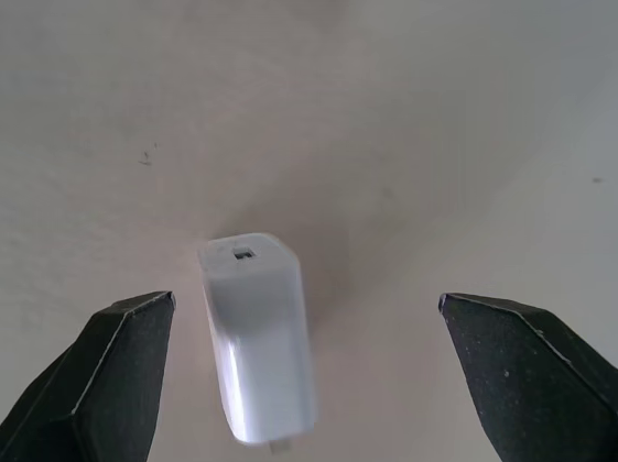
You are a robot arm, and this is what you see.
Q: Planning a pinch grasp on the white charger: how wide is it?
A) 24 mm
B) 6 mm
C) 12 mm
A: A
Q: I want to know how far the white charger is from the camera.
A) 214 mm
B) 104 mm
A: B
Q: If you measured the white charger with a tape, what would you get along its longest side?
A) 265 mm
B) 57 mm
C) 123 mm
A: B
